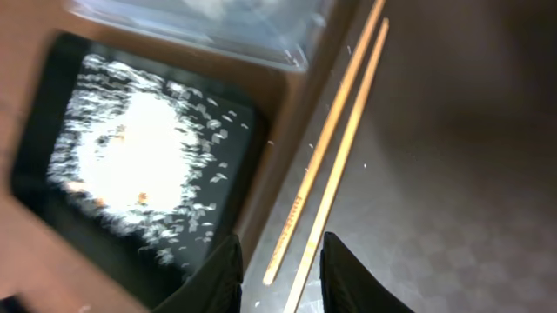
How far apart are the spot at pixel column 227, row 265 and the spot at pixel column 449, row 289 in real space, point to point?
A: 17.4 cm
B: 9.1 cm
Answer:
A
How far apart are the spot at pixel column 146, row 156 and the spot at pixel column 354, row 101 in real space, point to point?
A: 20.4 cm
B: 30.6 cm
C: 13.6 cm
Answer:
A
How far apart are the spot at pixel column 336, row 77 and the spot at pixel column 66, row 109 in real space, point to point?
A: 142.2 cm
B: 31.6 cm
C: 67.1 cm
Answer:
B
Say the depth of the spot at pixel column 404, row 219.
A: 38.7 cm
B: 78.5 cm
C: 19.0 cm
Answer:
C
